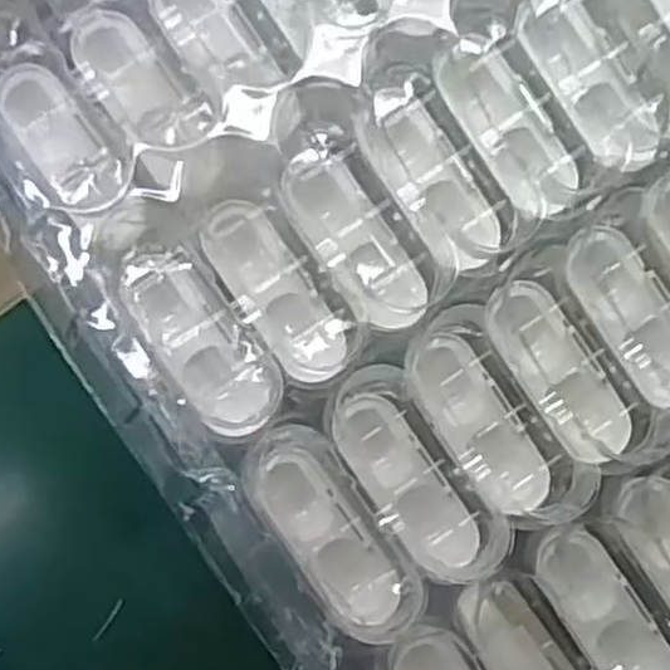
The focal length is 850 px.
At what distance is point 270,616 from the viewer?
25.1 centimetres

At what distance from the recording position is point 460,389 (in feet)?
0.931

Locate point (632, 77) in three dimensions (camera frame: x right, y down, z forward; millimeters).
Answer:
(98, -81, 291)

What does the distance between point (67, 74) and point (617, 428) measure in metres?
0.213

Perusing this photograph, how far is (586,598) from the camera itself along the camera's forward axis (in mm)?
265

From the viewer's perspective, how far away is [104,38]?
1.004 feet

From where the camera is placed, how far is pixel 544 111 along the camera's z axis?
11.46 inches

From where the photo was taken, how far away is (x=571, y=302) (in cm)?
27.6

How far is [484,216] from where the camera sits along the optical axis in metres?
0.284

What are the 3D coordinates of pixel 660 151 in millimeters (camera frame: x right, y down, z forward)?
(107, -57, 286)

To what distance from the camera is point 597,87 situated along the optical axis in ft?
0.956

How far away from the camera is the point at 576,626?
10.49 inches

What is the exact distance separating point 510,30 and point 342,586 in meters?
0.189

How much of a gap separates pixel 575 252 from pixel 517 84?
0.058 meters

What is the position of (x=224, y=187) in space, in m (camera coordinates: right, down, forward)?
(-0.035, -0.045, 0.290)
